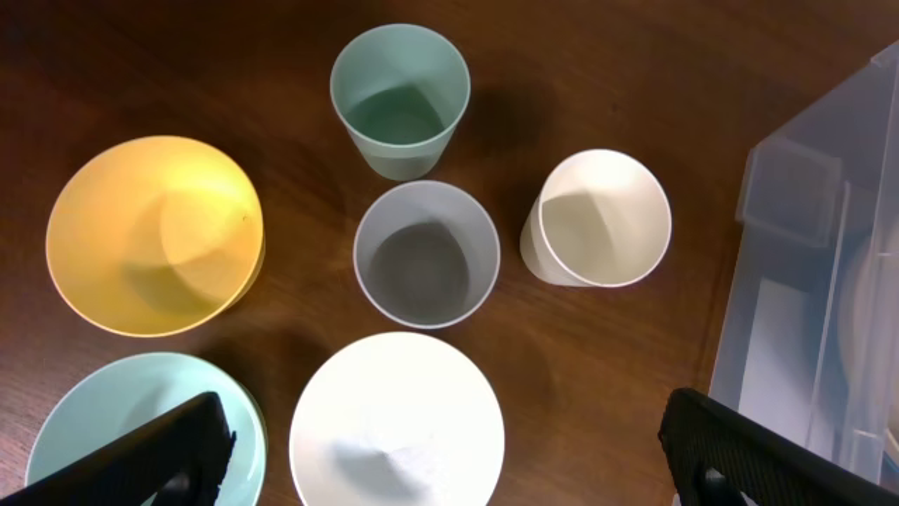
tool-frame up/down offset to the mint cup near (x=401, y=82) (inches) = up by 1.6
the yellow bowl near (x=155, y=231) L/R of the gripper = left
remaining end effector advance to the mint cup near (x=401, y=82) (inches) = 9.9
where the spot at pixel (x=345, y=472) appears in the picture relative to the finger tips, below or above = below
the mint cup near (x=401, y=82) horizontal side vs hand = left
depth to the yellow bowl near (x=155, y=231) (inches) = 11.9
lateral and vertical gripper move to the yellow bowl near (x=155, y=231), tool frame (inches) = left by 7.8 / down by 1.9
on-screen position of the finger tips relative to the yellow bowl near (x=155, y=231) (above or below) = below
